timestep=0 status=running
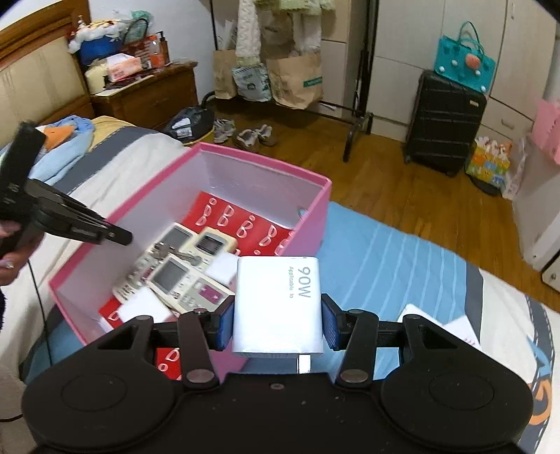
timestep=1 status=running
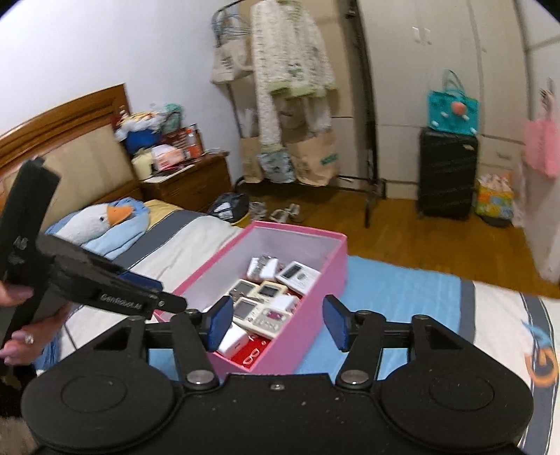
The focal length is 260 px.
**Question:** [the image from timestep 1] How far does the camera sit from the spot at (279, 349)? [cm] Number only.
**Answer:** 29.7

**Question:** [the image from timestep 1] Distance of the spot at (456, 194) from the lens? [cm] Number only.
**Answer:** 123.6

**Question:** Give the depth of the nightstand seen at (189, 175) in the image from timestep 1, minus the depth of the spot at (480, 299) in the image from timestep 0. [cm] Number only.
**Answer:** 87.3

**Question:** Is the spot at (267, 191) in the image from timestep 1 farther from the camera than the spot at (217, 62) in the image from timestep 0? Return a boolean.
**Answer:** True

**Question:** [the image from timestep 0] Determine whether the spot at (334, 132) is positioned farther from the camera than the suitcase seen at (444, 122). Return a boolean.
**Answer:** True

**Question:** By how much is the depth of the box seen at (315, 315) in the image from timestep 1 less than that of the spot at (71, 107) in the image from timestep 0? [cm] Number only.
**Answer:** 32.0

